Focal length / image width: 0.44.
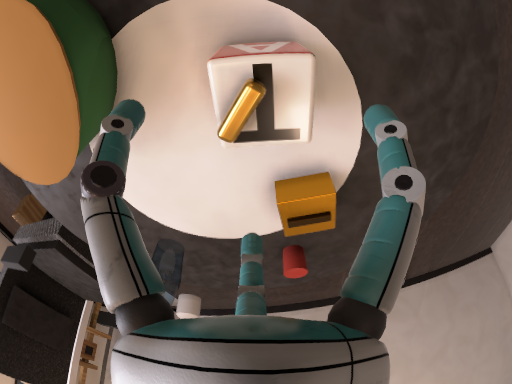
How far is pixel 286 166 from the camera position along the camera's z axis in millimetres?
346

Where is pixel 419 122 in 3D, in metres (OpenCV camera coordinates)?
(0.255, -0.108, 0.280)

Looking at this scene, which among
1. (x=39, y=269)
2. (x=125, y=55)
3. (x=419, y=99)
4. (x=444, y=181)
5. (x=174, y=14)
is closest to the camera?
(x=174, y=14)

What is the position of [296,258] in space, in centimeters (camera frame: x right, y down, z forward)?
(8.8, 14.4, 47.4)

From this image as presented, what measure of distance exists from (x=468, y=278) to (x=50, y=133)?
3586mm

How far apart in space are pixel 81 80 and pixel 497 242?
154.43 inches

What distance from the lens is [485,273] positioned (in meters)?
1.766

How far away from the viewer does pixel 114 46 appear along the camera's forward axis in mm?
206

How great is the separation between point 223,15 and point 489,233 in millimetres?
3239

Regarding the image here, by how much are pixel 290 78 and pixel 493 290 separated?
11.814ft

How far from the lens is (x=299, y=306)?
2372 millimetres

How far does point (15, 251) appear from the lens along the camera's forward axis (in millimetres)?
480

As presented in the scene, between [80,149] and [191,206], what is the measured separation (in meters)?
0.226

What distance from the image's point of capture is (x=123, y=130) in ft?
0.245

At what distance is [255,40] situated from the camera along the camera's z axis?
8.58 inches

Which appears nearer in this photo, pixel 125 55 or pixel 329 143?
pixel 125 55

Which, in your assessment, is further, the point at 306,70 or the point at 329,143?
the point at 329,143

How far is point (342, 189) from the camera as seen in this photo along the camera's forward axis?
381 mm

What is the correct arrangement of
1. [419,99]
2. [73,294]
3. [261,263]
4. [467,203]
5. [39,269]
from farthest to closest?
[467,203] → [73,294] → [39,269] → [419,99] → [261,263]

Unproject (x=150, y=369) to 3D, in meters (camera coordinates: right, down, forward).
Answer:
(-0.019, 0.031, 0.029)

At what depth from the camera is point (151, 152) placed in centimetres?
32.3

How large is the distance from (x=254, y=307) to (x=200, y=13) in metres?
0.276

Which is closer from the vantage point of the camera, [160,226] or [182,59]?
[182,59]
